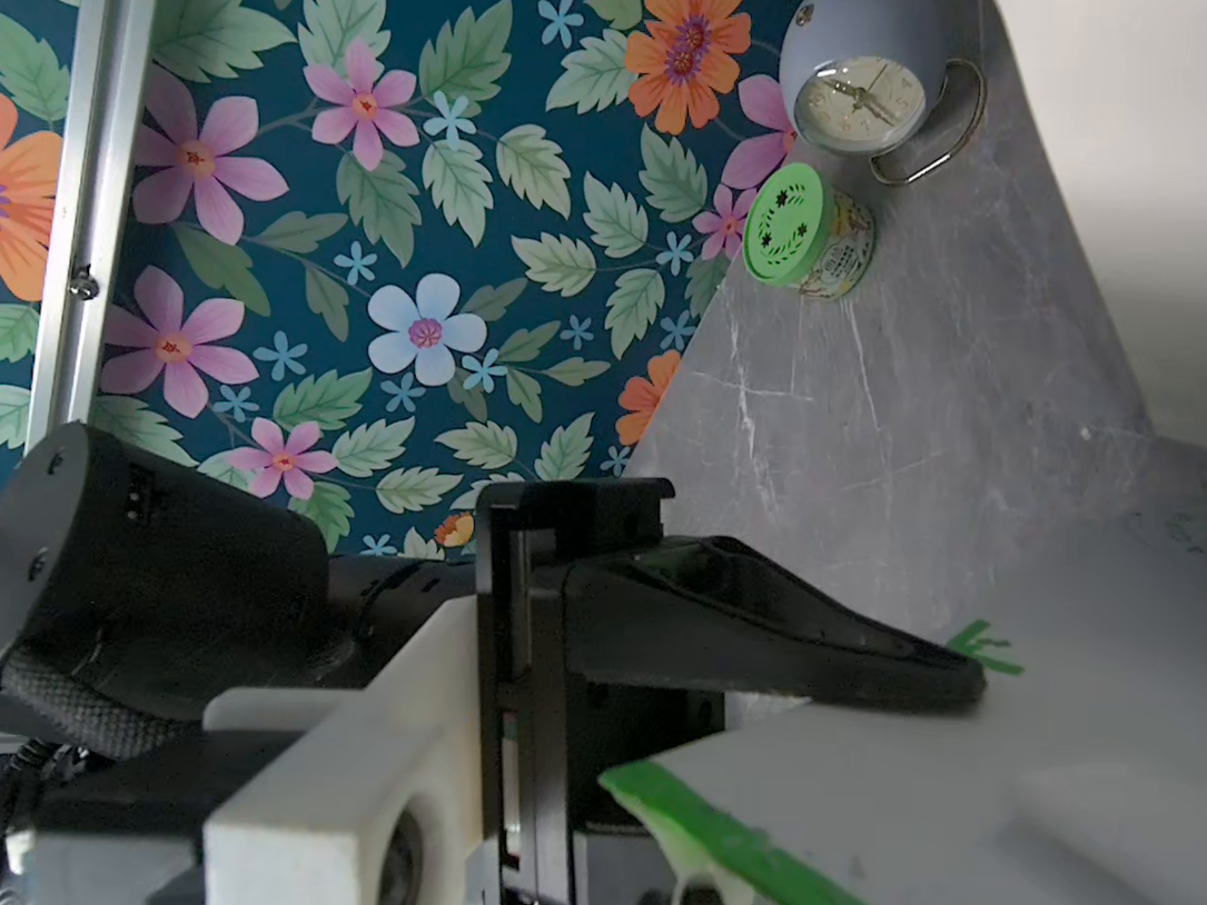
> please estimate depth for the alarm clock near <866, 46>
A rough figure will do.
approx. 38 centimetres
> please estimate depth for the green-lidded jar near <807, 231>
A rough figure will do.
approx. 44 centimetres
